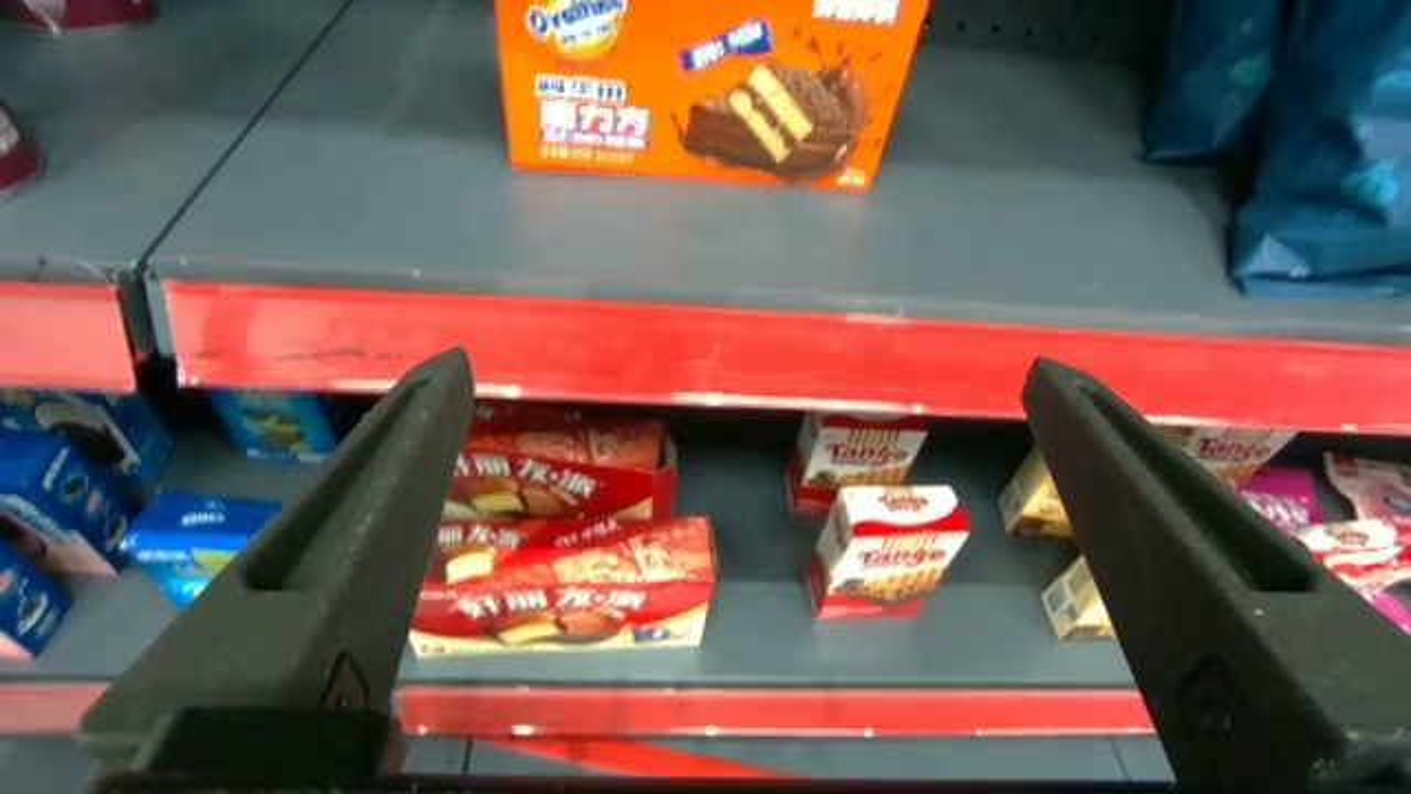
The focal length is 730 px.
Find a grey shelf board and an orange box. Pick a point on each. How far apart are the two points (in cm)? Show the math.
Grey shelf board: pixel (1017, 228), depth: about 35.3 cm
Orange box: pixel (728, 89), depth: about 32.3 cm
Difference in the image plane: about 15.3 cm
Depth difference = 35.3 - 32.3 = 3.0 cm
Total distance = sqrt(difference in the image plane^2 + depth difference^2) = sqrt(15.3^2 + 3.0^2) = 15.6 cm
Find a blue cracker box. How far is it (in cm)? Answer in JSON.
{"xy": [67, 508], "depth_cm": 56.2}
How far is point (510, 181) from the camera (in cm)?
33.9
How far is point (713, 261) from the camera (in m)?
0.307
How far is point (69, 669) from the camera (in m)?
0.556
